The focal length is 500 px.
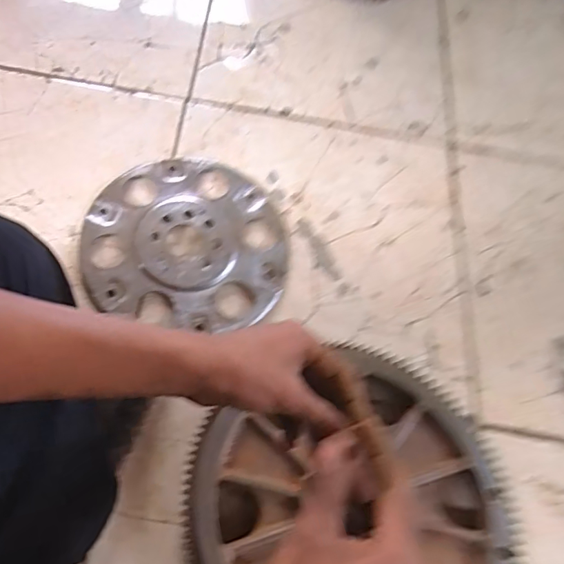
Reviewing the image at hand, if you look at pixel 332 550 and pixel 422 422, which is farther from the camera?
pixel 422 422

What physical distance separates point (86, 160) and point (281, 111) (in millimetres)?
306

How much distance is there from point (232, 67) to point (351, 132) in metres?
0.22

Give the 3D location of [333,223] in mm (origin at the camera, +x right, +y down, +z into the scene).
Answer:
(64, -83, 702)

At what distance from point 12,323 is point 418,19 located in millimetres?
834

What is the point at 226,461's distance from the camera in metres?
0.52

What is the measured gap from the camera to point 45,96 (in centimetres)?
67.0

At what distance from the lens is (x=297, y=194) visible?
0.70 meters

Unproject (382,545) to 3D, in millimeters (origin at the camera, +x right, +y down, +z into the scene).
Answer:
(55, 154, 322)

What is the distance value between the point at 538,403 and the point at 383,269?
0.744 feet

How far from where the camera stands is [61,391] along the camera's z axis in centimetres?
33.4

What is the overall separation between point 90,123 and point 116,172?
10.3cm

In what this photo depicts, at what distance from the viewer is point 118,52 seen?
74.3 cm

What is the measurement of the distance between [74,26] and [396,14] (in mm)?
541

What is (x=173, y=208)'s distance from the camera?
643mm

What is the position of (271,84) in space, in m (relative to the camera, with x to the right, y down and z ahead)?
(-0.020, -0.311, 0.771)

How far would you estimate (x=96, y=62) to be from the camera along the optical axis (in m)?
0.72

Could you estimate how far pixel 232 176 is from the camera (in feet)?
2.29

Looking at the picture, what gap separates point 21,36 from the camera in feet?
2.31

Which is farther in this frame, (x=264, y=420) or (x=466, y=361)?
(x=466, y=361)

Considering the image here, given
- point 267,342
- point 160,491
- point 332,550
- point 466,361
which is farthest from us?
point 466,361

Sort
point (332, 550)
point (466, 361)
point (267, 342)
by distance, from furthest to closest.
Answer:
point (466, 361), point (267, 342), point (332, 550)

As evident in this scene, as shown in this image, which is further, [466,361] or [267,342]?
[466,361]
